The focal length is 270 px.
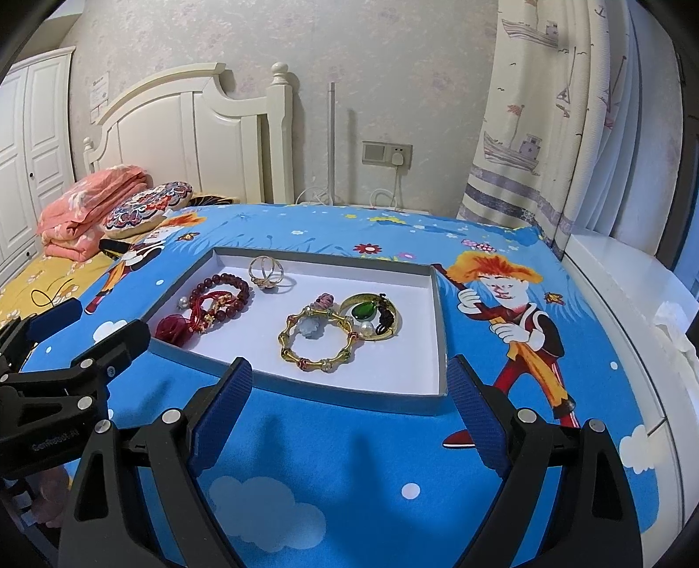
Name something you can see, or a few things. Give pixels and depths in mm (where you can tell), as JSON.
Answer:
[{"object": "patterned cushion", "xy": [148, 208], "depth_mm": 684}, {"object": "green-stone pendant", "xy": [364, 311], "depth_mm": 273}, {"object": "curtain", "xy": [547, 130], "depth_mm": 451}, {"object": "dark red bead bracelet", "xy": [228, 291]}, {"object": "white floor", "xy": [396, 369], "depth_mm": 225}, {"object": "pink folded blanket", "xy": [91, 205]}]

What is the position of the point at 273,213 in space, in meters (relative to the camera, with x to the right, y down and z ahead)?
(-0.148, -0.137, 0.505)

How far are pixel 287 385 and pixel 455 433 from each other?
0.441 feet

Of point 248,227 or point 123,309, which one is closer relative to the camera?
point 123,309

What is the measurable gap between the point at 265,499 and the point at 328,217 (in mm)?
451

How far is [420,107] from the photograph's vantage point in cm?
76.6

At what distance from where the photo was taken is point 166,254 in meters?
0.394

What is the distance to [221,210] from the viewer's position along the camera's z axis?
0.525 m

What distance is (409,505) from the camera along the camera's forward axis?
13.1 cm

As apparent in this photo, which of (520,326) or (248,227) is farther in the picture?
(248,227)

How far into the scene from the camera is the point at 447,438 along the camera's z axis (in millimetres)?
172

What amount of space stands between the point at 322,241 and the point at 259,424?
0.978ft

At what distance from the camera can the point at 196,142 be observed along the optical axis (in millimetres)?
916

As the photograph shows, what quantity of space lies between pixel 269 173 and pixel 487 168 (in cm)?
78.6

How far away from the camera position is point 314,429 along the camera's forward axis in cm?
18.0

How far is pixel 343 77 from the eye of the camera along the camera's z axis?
29.42 inches

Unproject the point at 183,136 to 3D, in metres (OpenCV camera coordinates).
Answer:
(-0.731, -0.654, 0.905)

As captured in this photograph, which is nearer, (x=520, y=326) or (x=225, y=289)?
(x=520, y=326)
